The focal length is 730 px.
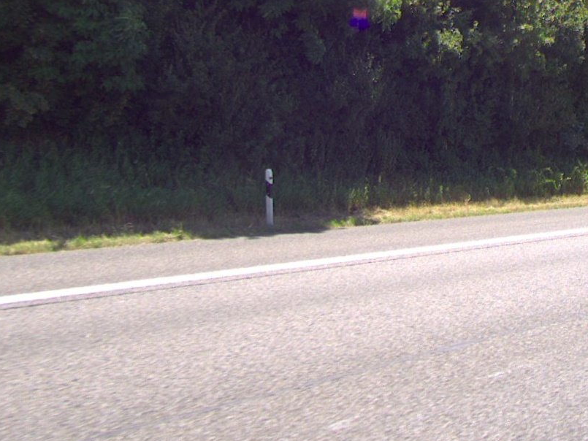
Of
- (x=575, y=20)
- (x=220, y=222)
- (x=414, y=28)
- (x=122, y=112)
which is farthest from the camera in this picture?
(x=575, y=20)

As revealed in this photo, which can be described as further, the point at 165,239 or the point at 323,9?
the point at 323,9

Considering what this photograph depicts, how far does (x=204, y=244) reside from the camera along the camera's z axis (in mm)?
10500

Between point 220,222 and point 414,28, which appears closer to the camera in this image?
point 220,222

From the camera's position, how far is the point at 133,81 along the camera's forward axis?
48.1 feet

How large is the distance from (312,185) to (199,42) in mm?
3928

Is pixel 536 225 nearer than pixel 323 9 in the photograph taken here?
Yes

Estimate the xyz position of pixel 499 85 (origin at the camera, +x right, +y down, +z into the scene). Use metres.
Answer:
(6.39, -4.01, 21.92)

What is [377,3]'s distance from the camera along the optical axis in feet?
56.4

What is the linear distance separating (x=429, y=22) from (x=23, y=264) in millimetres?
14244

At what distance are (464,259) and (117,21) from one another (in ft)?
28.4

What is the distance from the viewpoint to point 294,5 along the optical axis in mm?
17233

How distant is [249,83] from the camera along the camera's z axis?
16.6 m

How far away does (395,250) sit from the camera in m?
9.94

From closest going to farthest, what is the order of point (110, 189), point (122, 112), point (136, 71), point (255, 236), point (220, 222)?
point (255, 236), point (220, 222), point (110, 189), point (136, 71), point (122, 112)

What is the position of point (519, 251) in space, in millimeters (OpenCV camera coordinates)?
(3067, 409, 9759)

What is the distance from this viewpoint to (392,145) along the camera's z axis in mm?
19279

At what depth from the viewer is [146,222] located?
1325cm

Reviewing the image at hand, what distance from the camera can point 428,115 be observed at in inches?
805

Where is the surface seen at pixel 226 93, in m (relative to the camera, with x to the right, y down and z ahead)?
(-1.46, -2.67, 15.80)

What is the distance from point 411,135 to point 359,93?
142 inches

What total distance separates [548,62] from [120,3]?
14.2 metres

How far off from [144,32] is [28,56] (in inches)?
87.9
